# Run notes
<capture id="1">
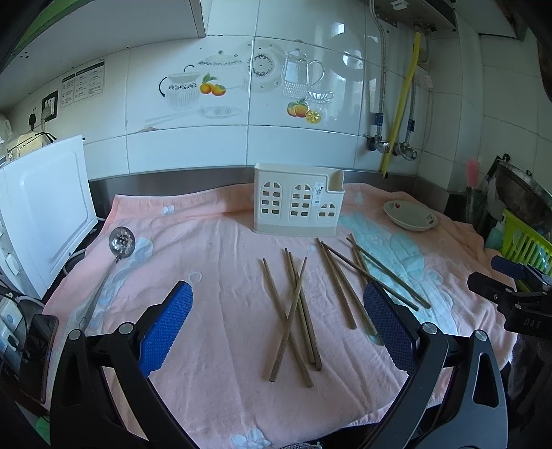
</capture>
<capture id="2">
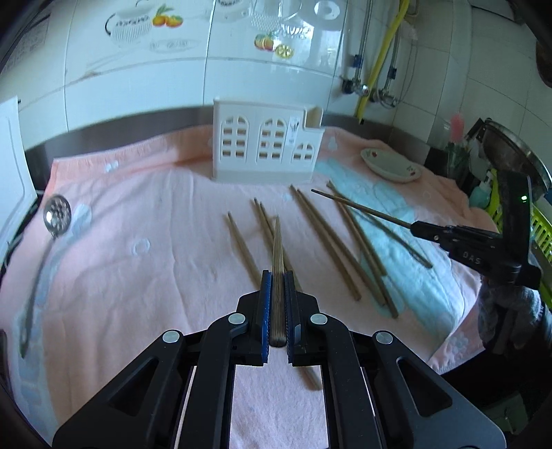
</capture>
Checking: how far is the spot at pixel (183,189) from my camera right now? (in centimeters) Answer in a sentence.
The spot at pixel (183,189) appears at a camera distance of 32.4 cm.

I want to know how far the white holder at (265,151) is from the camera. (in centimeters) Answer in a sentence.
Measured from the camera, the white holder at (265,151) is 34.1 cm away.

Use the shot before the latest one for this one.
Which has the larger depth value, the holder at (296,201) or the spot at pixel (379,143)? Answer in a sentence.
Between the holder at (296,201) and the spot at pixel (379,143), the more distant from the lens is the spot at pixel (379,143).

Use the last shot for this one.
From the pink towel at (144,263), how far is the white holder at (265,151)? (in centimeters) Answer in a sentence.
The segment joining the pink towel at (144,263) and the white holder at (265,151) has a length of 25.0 cm.

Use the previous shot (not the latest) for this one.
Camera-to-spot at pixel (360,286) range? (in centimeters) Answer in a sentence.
The spot at pixel (360,286) has a depth from the camera of 33.4 cm.

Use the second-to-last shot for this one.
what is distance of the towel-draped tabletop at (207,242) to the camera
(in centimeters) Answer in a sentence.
Relative to the camera, the towel-draped tabletop at (207,242) sits at a depth of 41.7 cm.

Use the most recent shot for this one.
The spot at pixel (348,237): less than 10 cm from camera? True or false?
false

